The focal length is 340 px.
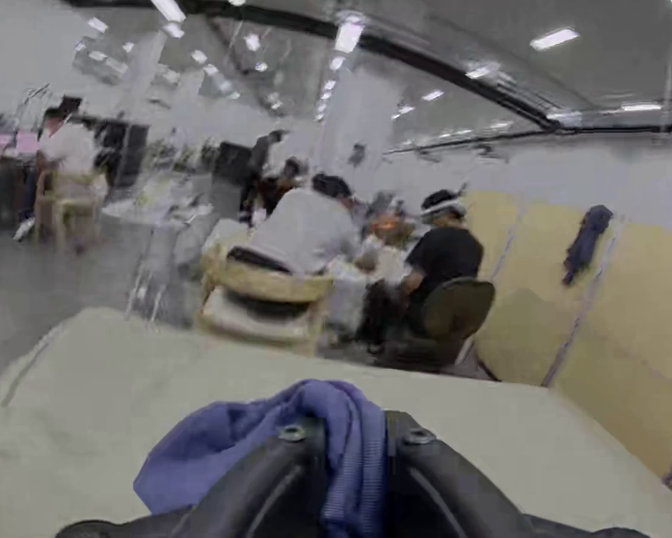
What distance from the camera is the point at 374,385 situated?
3.574ft

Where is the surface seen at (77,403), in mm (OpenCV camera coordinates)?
(-611, 313, 622)

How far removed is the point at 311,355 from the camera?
56.59 inches

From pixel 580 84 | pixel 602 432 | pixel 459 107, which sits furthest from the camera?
pixel 459 107

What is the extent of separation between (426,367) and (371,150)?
5394 mm

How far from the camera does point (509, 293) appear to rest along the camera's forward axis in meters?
2.34

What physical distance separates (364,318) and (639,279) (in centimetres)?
166.3

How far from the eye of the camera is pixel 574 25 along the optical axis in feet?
13.26

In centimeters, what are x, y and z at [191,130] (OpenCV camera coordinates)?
(-333.7, -313.0, 701.9)

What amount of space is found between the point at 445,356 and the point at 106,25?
9565 millimetres

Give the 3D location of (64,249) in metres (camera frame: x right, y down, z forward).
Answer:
(-2.398, -0.164, 2.425)

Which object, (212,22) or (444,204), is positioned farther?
(212,22)

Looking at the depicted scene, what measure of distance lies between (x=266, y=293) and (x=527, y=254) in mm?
1963

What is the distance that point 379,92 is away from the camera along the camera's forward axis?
6.17 metres

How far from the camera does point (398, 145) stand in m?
7.52

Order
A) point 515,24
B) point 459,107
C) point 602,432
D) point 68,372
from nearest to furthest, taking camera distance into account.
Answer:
point 68,372, point 602,432, point 515,24, point 459,107

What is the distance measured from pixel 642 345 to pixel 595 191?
6708 mm

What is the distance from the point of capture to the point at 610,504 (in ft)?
2.00

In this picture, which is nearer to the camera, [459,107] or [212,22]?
[212,22]

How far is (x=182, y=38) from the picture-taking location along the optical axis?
20.539 feet

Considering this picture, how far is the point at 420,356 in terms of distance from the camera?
190.2 centimetres

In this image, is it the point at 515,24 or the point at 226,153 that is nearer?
the point at 515,24

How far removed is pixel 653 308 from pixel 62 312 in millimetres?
3219
